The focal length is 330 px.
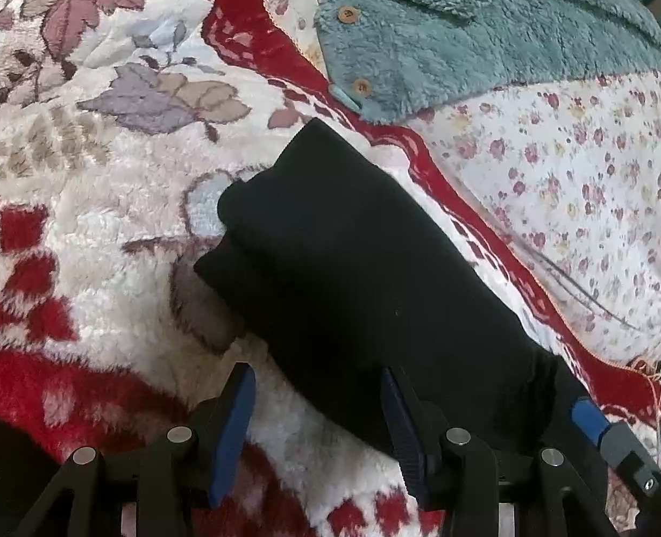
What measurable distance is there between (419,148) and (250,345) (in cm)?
34.9

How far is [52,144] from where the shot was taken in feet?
0.432

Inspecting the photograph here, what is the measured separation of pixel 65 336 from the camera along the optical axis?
9.7 cm

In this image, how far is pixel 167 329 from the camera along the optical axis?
0.401 ft

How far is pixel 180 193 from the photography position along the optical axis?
0.533 feet

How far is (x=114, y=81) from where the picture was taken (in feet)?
0.620

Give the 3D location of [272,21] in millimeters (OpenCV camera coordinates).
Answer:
(-74, -347, 364)

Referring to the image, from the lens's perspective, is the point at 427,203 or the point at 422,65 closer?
the point at 427,203

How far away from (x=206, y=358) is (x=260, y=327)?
0.027 metres

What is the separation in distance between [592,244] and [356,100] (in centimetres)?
45.9

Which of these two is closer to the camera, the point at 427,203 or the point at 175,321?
the point at 175,321

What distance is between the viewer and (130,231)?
136 mm

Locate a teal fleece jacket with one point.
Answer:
(470,23)

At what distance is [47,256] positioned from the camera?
10.7 centimetres

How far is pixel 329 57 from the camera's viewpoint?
391mm

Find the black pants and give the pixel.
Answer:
[353, 266]

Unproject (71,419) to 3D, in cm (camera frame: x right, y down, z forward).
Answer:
(-9.4, 5.3, 8.4)

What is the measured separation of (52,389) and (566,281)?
0.642m

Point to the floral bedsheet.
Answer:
[589,174]

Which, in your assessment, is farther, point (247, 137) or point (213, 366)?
point (247, 137)
